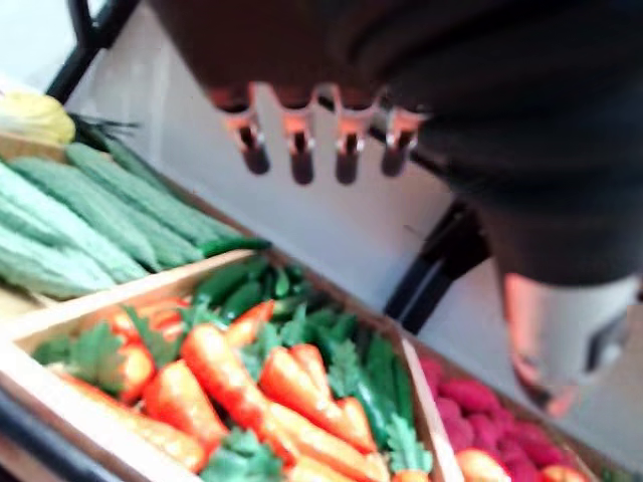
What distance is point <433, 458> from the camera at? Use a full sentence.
From the viewpoint of this photo, point <433, 458> is 26.5 cm away.

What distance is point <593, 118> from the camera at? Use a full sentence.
From the viewpoint of this photo, point <593, 118> is 6.3 cm away.

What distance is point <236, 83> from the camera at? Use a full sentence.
From the viewpoint of this photo, point <236, 83> is 8.4 cm away.

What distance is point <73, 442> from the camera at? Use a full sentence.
From the viewpoint of this photo, point <73, 442> is 15.2 cm away.

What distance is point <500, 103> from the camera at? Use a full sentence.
From the viewpoint of this photo, point <500, 103> is 6.5 cm away.

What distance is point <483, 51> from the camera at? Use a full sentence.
From the viewpoint of this photo, point <483, 51> is 5.4 cm away.

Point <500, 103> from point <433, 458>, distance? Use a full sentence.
The vector from point <500, 103> to point <433, 458> has a length of 29.7 cm.

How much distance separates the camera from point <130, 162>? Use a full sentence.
Along the camera's viewing axis, point <130, 162> is 56.3 cm out.

